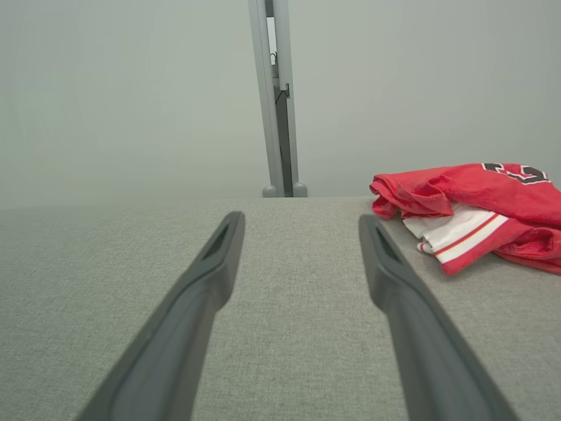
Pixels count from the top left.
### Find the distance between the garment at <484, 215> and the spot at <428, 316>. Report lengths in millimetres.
roughly 271 millimetres

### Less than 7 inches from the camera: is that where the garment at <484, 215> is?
no

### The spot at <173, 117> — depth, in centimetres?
roughly 75.6 centimetres

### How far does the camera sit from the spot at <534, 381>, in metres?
roughly 0.180 metres

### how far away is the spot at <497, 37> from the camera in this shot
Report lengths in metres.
roughly 0.587 metres

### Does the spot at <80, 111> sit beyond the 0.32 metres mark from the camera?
yes

